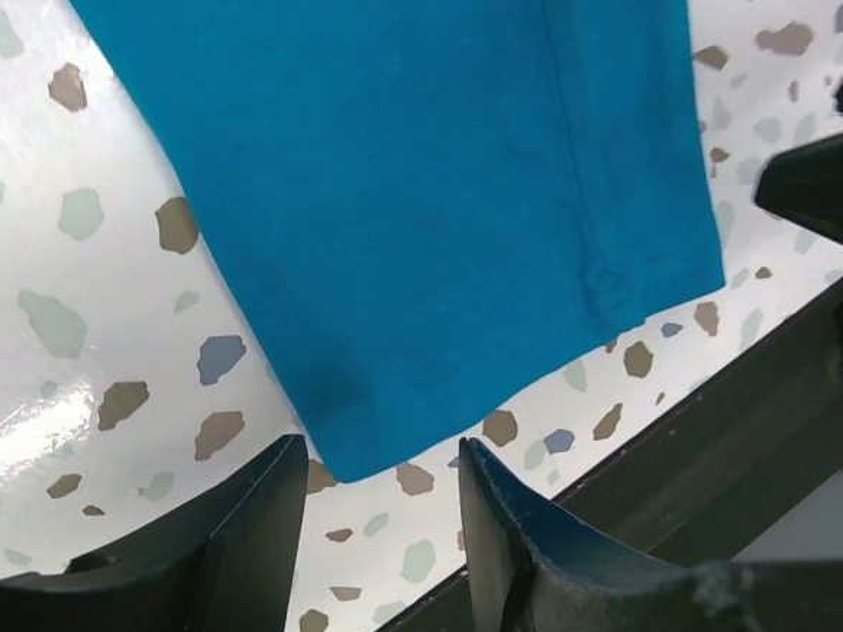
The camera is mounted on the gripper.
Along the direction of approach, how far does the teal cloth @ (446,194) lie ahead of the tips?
Around 8 centimeters.

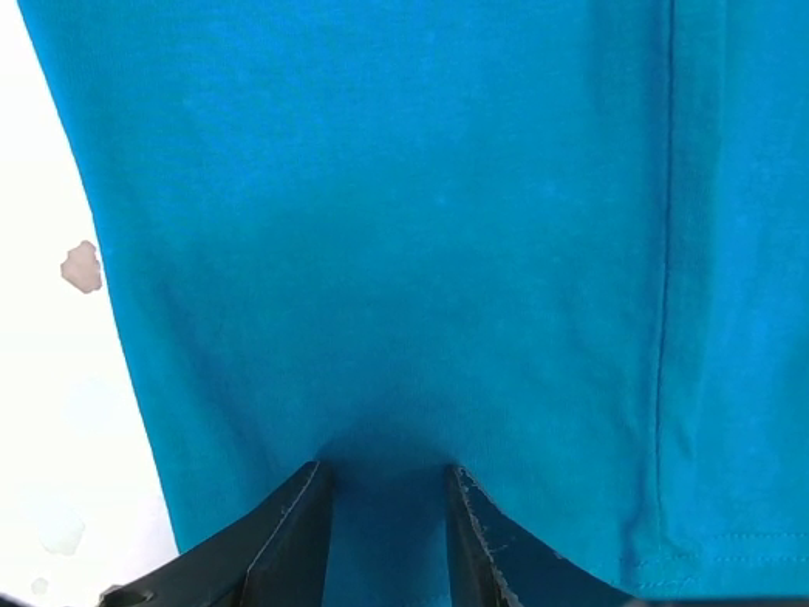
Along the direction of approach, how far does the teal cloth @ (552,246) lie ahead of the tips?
Around 4 centimeters.

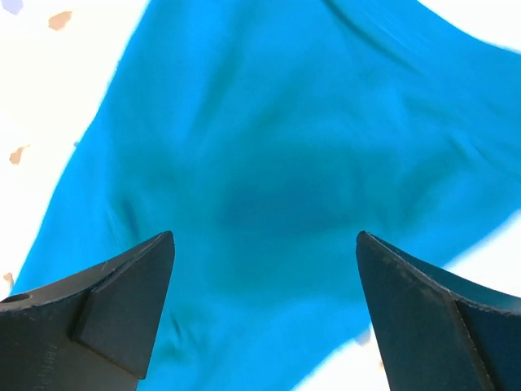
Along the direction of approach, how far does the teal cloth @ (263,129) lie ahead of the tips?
Around 7 centimeters.

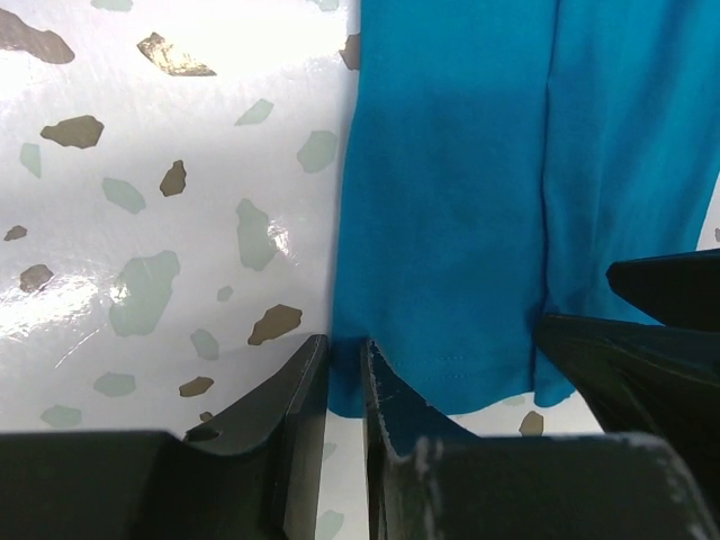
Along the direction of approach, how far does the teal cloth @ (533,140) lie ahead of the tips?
Around 6 centimeters.

